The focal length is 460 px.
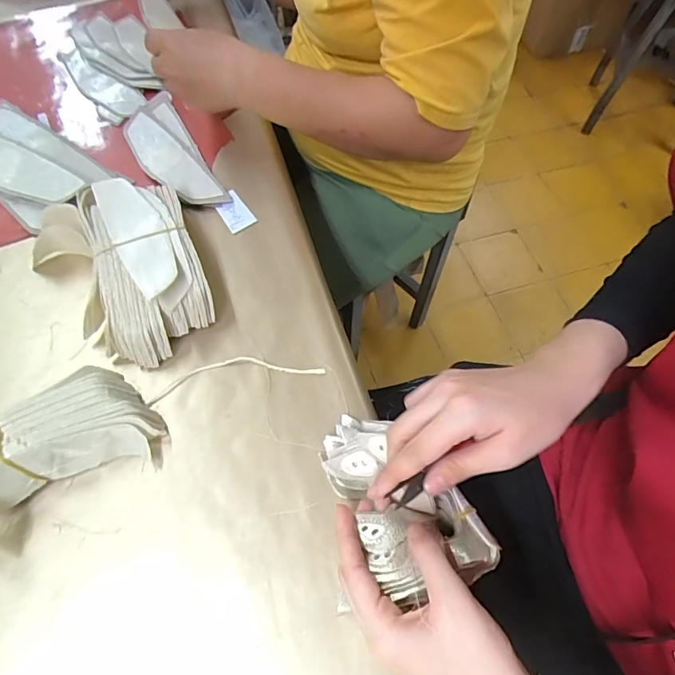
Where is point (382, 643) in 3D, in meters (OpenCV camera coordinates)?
(0.025, 0.170, 0.256)

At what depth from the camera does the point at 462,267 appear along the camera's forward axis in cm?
133.7

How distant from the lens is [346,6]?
46.4 cm

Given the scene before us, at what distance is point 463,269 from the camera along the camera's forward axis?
1333 millimetres

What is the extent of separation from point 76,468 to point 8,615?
97 mm

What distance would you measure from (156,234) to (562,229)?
1.358 meters

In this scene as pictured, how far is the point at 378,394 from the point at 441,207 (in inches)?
11.40

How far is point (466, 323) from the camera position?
126.2 centimetres

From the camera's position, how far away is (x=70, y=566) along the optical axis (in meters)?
0.320

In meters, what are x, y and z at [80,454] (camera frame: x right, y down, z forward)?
(-0.185, 0.084, 0.332)

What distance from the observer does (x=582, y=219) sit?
144.7 centimetres

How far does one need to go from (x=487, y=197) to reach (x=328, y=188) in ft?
3.295

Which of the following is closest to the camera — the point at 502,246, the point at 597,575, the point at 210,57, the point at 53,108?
the point at 597,575

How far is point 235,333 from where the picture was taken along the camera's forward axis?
1.329 ft

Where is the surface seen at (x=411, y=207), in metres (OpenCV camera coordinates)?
(0.103, -0.181, 0.643)

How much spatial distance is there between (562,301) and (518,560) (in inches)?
41.48

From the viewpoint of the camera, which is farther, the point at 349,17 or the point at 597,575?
the point at 349,17

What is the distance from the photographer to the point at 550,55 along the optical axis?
1.768 metres

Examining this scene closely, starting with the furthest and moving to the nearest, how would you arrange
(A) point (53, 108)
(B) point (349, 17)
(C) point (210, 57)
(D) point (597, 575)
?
(A) point (53, 108)
(B) point (349, 17)
(C) point (210, 57)
(D) point (597, 575)

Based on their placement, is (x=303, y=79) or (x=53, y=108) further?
(x=53, y=108)

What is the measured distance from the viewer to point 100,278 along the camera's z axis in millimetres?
381

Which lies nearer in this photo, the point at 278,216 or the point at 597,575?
the point at 597,575

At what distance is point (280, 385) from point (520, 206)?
1335mm
